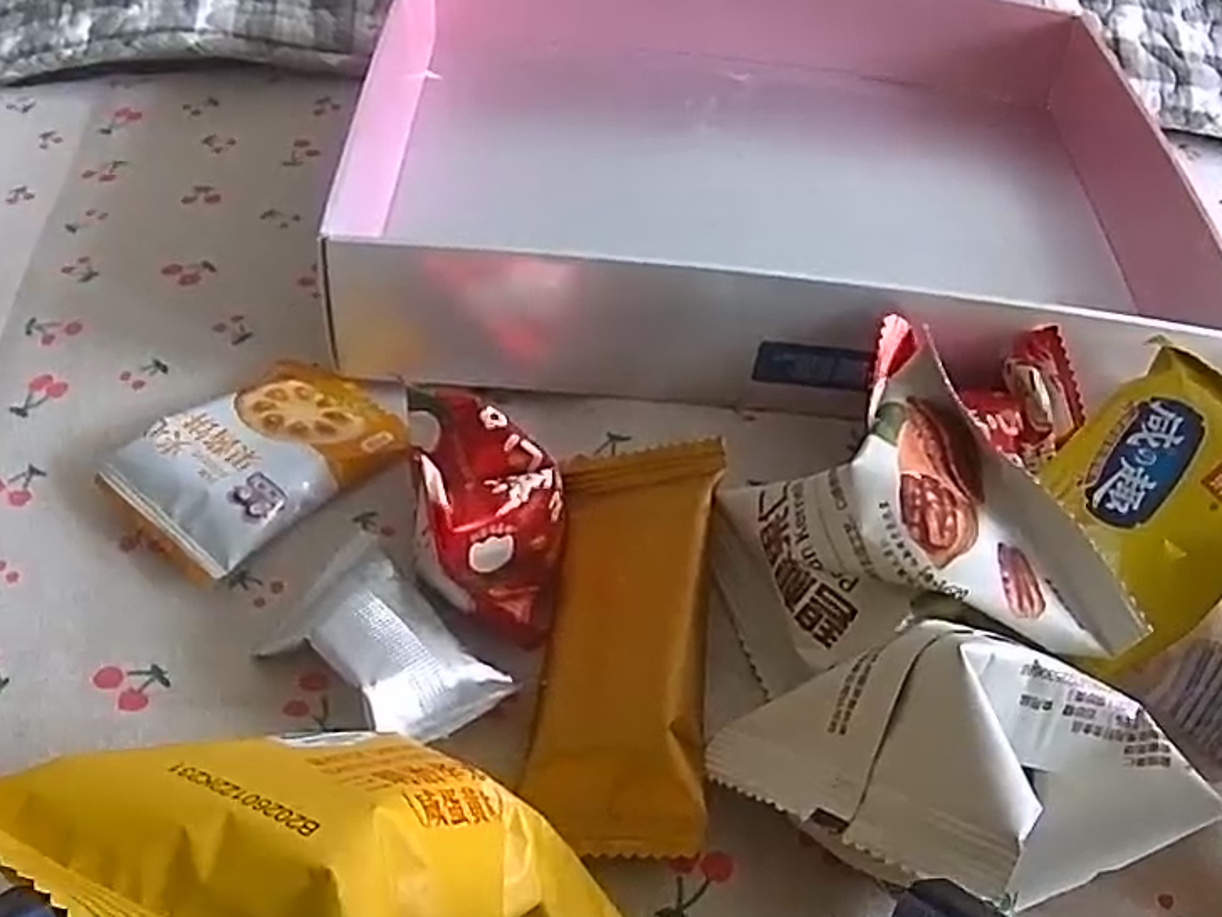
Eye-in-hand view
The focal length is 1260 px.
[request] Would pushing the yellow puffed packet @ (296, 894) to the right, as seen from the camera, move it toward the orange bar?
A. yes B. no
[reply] A
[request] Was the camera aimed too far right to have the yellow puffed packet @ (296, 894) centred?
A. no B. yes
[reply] B
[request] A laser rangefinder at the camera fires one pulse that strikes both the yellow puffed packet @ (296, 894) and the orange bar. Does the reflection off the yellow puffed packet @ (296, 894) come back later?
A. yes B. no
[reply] B
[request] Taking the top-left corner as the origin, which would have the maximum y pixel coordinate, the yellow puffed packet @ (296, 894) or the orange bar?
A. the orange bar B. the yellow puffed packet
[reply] B
